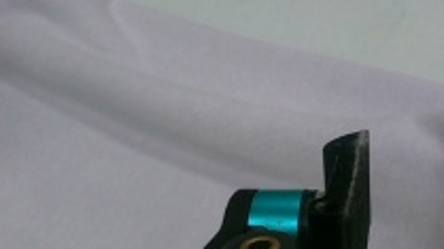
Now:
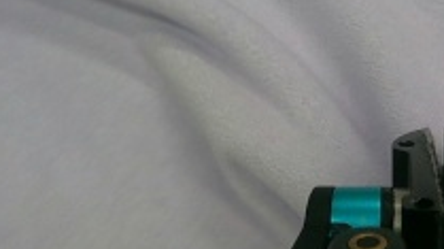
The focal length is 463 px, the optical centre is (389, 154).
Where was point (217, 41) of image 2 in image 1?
out of view
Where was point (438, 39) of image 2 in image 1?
out of view
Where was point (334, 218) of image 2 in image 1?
on the gripper
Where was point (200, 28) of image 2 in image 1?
out of view
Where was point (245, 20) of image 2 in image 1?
out of view
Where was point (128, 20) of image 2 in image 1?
out of view
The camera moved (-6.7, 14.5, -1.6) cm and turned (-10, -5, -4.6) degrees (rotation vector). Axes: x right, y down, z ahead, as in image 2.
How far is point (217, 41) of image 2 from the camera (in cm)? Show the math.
In image 1: out of view, so can't triangulate
Estimated depth ≈ 14.7 cm
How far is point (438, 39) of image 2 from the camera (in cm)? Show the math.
In image 1: out of view, so can't triangulate
Estimated depth ≈ 14.1 cm
